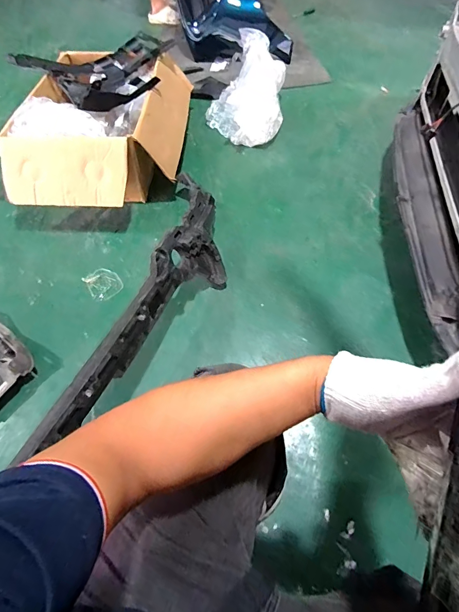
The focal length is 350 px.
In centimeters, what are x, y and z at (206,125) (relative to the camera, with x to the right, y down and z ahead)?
(-10.6, -85.1, 154.6)

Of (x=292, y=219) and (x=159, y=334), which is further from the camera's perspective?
(x=292, y=219)

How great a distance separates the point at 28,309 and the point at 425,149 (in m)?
1.329

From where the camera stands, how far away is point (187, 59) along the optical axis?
189.3 cm

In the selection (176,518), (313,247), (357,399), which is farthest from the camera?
(313,247)

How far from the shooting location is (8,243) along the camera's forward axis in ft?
4.003

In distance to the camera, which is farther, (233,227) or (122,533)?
(233,227)

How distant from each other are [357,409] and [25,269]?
120.2 cm

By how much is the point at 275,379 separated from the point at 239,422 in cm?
5.5

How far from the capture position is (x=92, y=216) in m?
1.315

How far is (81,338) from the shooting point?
104.0cm

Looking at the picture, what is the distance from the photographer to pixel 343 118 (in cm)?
155.5

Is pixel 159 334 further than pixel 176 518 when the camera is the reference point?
Yes

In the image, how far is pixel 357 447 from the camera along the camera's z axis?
877 millimetres

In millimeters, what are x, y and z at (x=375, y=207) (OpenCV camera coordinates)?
(533, -367, 1270)

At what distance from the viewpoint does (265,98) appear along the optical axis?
4.631ft

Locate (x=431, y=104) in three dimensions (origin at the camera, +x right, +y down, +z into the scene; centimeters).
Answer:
(66.2, -66.5, 111.0)

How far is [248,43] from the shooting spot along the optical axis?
153.8 cm

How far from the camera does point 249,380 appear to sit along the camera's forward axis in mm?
369

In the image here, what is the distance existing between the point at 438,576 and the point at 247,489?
0.197 m

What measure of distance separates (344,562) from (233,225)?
3.106 feet

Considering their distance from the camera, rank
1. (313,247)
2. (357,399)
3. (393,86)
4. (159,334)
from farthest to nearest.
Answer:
(393,86) > (313,247) > (159,334) > (357,399)

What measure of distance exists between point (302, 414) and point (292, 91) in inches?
70.97
